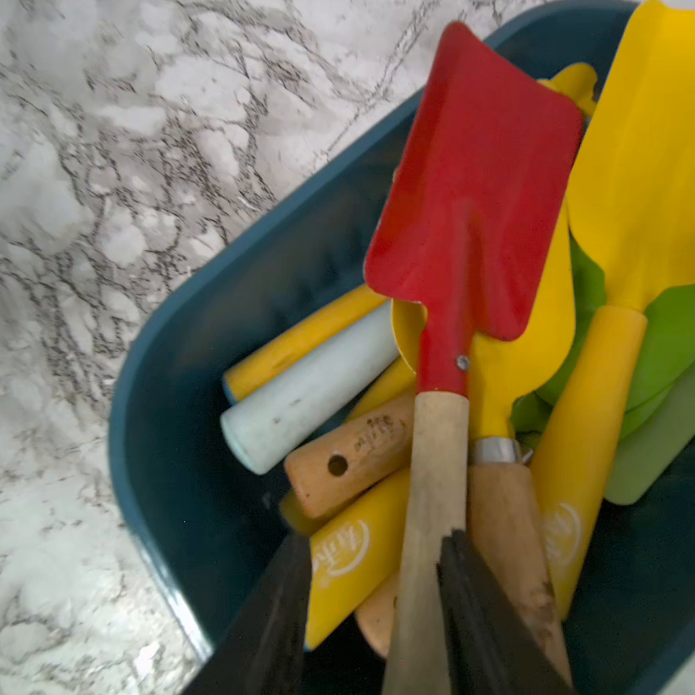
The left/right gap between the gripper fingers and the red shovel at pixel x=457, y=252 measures 2.5 centimeters to the right.
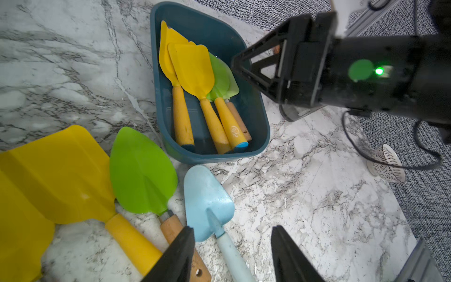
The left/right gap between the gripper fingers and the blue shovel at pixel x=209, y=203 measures 2.8 centimeters to the left.
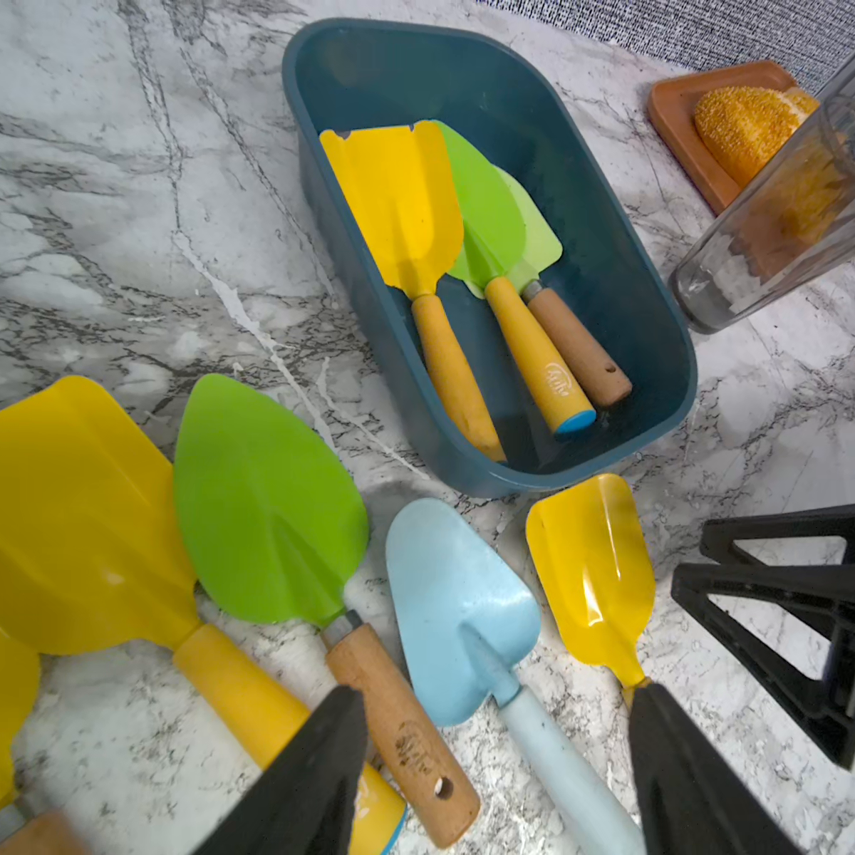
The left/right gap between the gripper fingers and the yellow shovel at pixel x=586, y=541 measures 5.1 centimeters to the right.
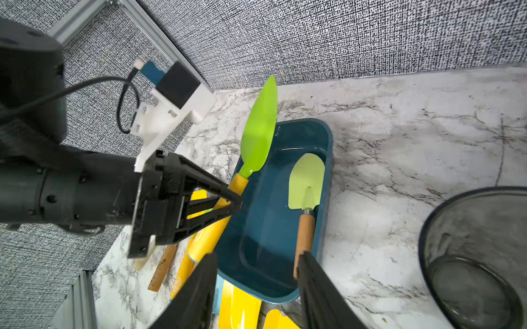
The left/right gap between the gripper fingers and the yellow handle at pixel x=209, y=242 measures 5.3 centimeters to the left.
